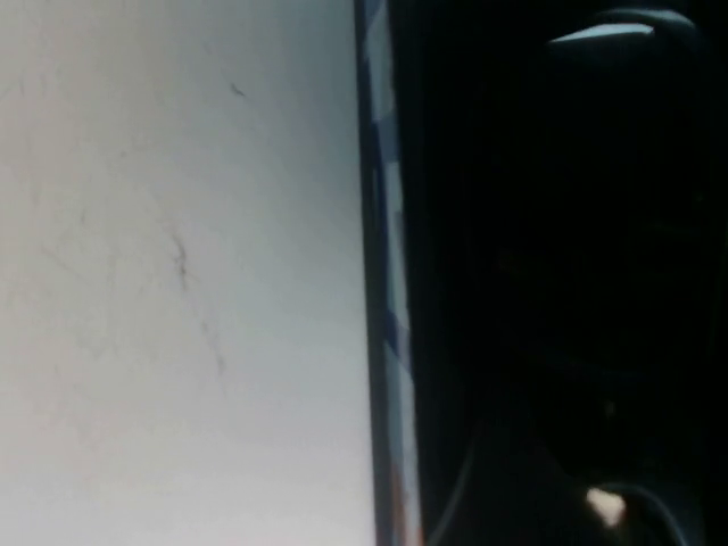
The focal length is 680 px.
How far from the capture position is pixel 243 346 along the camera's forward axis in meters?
0.135

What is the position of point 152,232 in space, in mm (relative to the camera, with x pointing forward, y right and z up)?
(130, -38, 9)

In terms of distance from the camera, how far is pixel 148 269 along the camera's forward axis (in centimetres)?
13.1

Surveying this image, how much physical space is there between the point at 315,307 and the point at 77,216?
0.048 meters

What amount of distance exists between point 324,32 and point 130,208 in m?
0.049

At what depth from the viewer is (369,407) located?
5.50 inches

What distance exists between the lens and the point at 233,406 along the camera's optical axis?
0.448 feet

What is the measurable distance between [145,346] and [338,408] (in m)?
0.040

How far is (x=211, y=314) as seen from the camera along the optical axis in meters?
0.133

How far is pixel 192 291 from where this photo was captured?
13.3 cm

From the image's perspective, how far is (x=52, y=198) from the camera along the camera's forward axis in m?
0.128

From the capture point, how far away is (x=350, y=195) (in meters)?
0.133

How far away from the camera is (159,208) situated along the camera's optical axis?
130 mm

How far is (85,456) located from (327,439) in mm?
47

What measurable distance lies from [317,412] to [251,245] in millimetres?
36

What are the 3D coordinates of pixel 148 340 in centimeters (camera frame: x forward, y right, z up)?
(13.3, -4.0, -1.2)

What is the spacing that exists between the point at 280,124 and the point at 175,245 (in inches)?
1.20

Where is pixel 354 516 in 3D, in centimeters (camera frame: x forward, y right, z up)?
(14.2, 0.0, -4.9)
